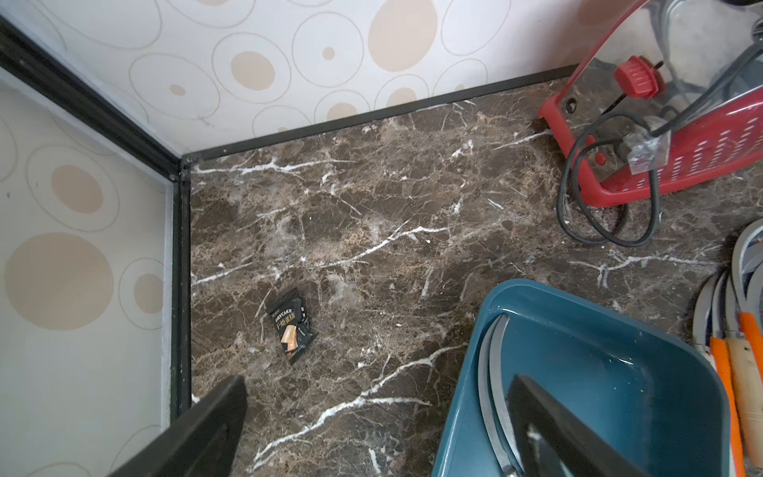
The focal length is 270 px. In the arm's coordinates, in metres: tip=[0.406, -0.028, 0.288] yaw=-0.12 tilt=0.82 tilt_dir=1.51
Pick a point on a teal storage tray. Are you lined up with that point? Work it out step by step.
Teal storage tray: pixel (599, 359)
Spot straight below the gripper: (390, 354)
Gap right in the picture ≈ 0.264 m
Gap up in the picture ≈ -0.006 m
Picture right, in the arm's axes = (cos(yaw), sin(yaw)) = (cos(-0.12), sin(-0.12)) = (0.993, -0.120)
Picture up, in the arm's axes = (-sin(yaw), cos(yaw)) = (0.120, 0.993)
Move = gap right × picture right + gap up × picture up = 0.264 × (0.993, -0.120) + (-0.006) × (0.120, 0.993) = (0.261, -0.038) m
New position = tip + move = (0.406, -0.028) + (0.261, -0.038) = (0.667, -0.066) m
Length of the move = √(0.261² + (-0.038)²) = 0.264 m
Lined up (within 0.02 m)? 0.264 ≥ 0.02, so no
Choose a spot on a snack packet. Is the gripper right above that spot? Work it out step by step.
Snack packet: pixel (291, 326)
Spot straight below the gripper: (390, 354)
Gap right in the picture ≈ -0.130 m
Gap up in the picture ≈ 0.032 m
Picture right, in the arm's axes = (cos(yaw), sin(yaw)) = (cos(-0.12), sin(-0.12)) = (0.993, -0.120)
Picture up, in the arm's axes = (-sin(yaw), cos(yaw)) = (0.120, 0.993)
Move = gap right × picture right + gap up × picture up = -0.130 × (0.993, -0.120) + 0.032 × (0.120, 0.993) = (-0.125, 0.047) m
New position = tip + move = (0.406, -0.028) + (-0.125, 0.047) = (0.281, 0.019) m
Length of the move = √((-0.125)² + 0.047²) = 0.134 m
Lined up (within 0.02 m)? 0.134 ≥ 0.02, so no
